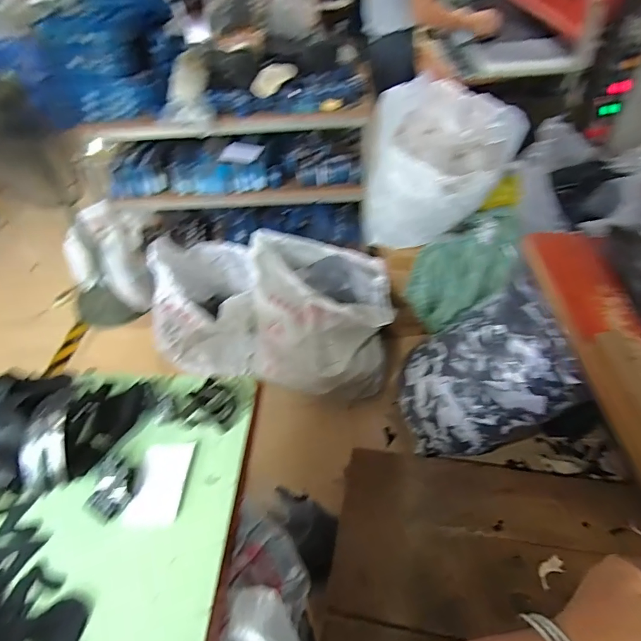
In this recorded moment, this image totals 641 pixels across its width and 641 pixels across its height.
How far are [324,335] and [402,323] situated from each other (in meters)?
0.445

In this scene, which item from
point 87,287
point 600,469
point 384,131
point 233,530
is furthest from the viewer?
point 87,287

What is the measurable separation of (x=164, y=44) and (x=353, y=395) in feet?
4.930

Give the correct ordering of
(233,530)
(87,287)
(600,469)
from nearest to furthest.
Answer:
(233,530) < (600,469) < (87,287)

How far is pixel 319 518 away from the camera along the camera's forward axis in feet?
4.230

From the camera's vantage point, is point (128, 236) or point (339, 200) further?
point (128, 236)

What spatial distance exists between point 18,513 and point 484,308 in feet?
4.590

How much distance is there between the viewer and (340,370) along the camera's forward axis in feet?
5.300

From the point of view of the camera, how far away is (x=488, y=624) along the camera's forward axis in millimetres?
1156

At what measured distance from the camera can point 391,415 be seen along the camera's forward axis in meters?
1.687

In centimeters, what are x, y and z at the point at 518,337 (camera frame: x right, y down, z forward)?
(60.5, 5.3, 124.0)

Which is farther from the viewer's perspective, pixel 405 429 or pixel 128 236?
pixel 128 236

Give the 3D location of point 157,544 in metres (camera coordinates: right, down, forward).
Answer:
(-0.297, 0.407, 0.737)

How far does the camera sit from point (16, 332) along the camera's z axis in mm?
2339

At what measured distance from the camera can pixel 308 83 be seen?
1.423 meters

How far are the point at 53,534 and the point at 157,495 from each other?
0.616 feet

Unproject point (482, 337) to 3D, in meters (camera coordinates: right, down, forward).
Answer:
(0.539, 0.056, 1.354)

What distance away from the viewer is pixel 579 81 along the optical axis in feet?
4.194

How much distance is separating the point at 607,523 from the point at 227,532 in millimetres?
1224

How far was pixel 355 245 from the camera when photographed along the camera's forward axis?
1.883 m

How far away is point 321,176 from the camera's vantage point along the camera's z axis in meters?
1.572

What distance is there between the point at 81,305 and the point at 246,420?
1754 millimetres

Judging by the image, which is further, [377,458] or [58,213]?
[58,213]
